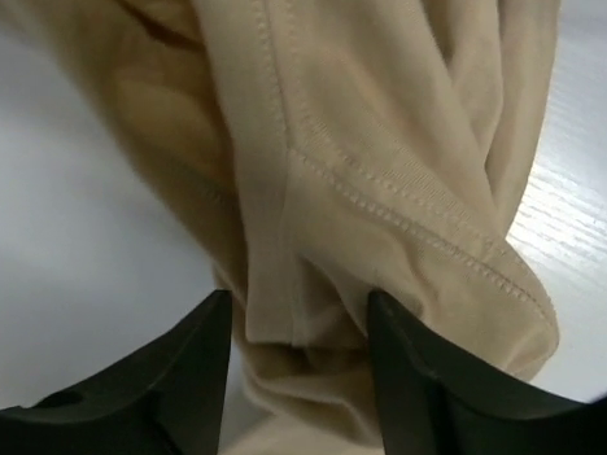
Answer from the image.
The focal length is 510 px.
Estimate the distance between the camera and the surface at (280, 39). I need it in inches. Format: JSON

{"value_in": 5.1}

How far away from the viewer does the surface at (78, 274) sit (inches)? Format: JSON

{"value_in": 8.3}

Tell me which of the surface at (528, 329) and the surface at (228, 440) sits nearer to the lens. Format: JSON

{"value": "surface at (528, 329)"}

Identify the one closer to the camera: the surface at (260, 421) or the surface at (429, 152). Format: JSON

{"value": "surface at (429, 152)"}

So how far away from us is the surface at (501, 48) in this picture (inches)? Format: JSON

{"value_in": 6.5}

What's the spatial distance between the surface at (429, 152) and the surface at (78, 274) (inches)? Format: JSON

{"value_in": 5.9}

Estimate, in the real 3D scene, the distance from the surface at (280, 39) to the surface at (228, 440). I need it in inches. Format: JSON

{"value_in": 6.5}

